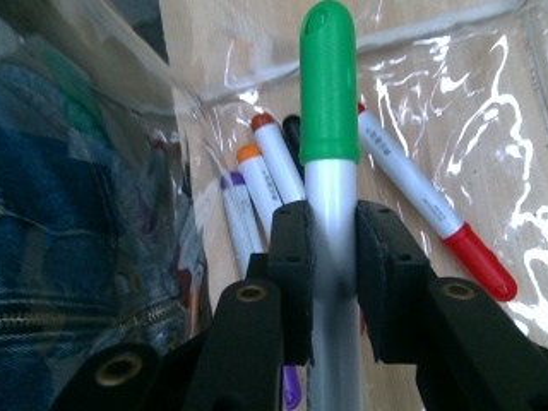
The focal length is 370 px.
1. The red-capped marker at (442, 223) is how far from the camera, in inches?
8 in
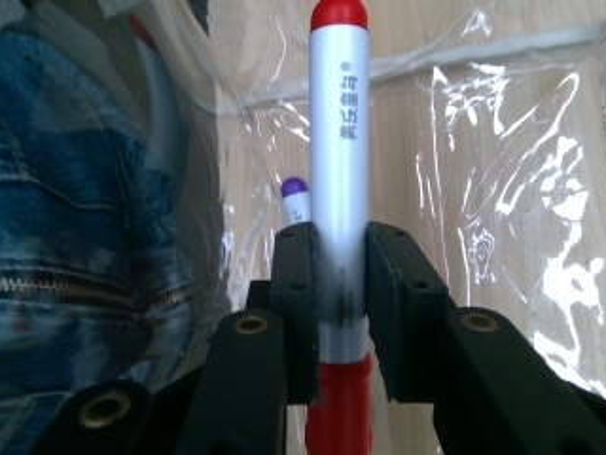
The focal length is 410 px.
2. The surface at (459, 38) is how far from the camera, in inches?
9 in
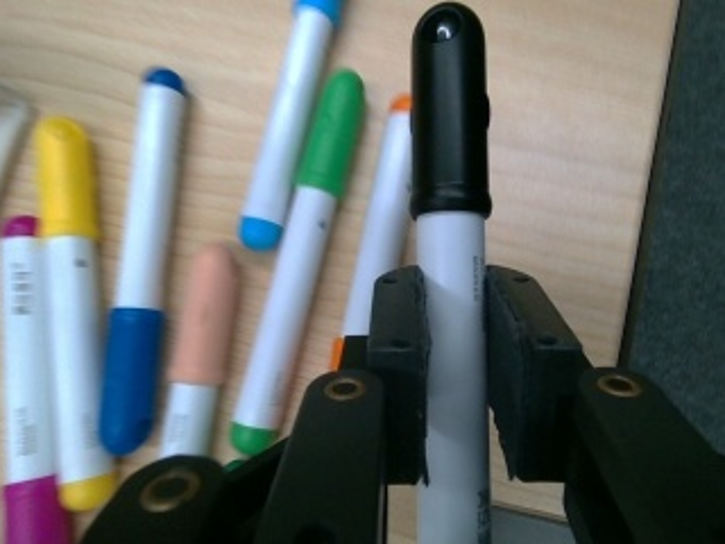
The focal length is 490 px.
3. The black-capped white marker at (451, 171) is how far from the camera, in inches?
4 in
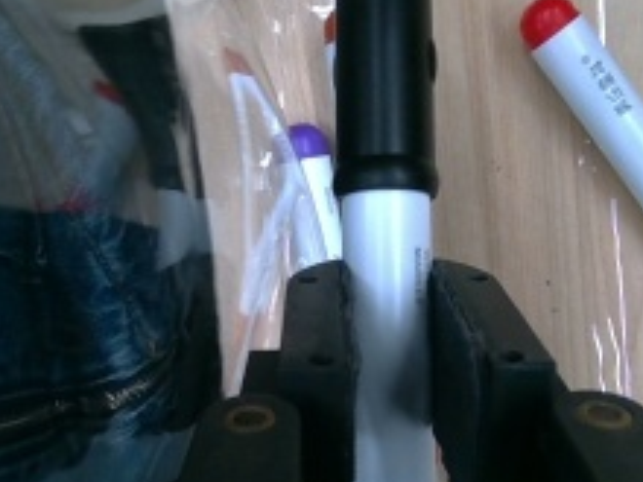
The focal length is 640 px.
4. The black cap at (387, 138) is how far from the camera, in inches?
4 in
